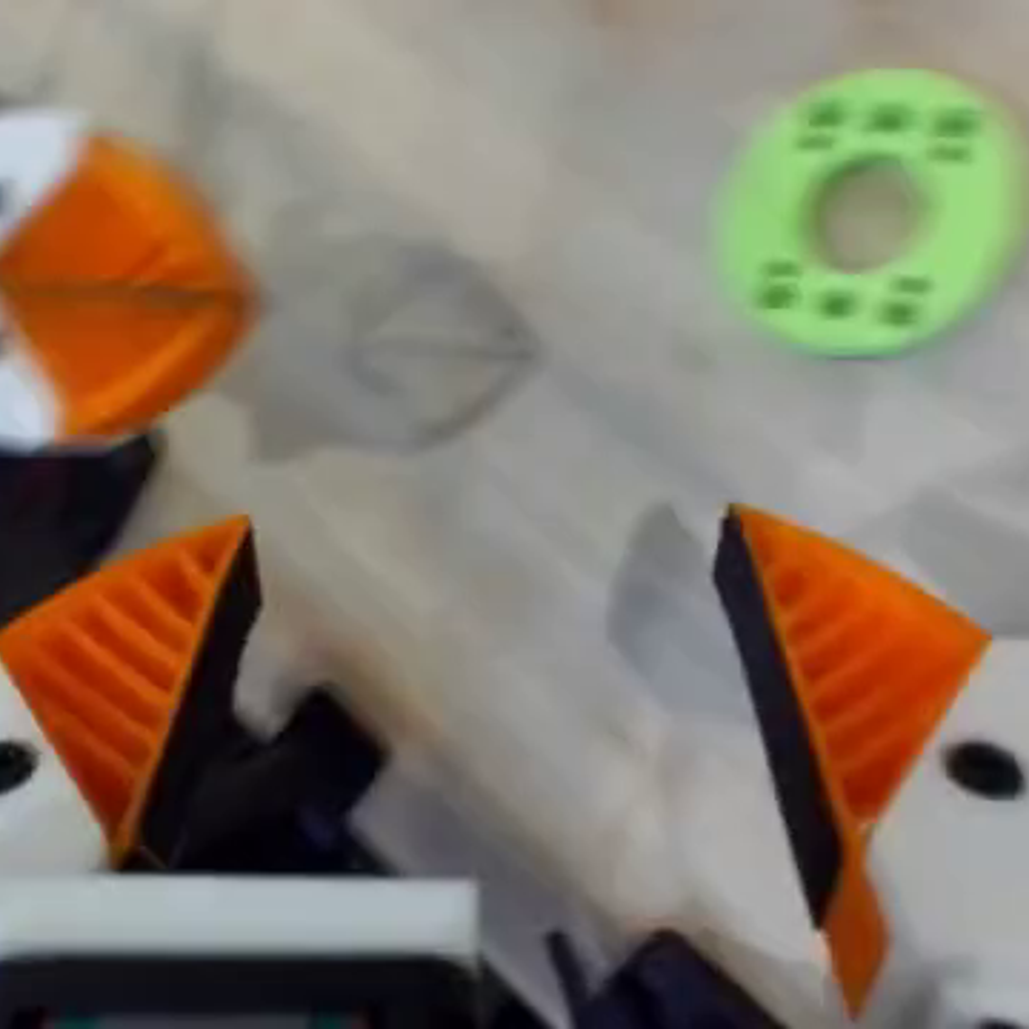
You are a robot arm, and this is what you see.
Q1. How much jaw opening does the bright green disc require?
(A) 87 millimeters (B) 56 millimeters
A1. A

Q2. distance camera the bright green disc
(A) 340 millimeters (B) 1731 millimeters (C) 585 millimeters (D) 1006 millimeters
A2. A

